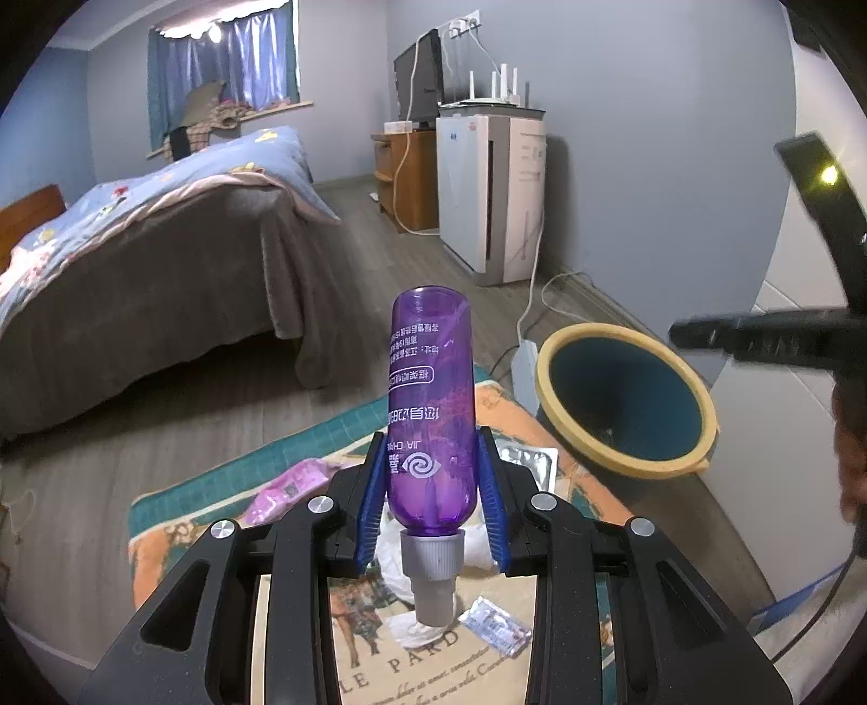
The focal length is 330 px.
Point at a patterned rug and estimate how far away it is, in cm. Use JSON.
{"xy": [194, 502], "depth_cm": 27.3}
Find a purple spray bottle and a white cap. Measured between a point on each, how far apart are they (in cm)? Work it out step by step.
Purple spray bottle: at (432, 392), depth ≈ 10.7 cm
White cap: at (432, 559), depth ≈ 9.0 cm
Difference in the image plane ≈ 5.1 cm
Depth difference = 10.7 − 9.0 = 1.7 cm
Total distance = √(difference in the image plane² + depth difference²) = √(5.1² + 1.7²) = 5.4 cm
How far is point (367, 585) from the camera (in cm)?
23.7
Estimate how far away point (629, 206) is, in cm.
69.2
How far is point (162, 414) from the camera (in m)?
0.662
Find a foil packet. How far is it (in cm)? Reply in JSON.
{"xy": [486, 620], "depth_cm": 20.2}
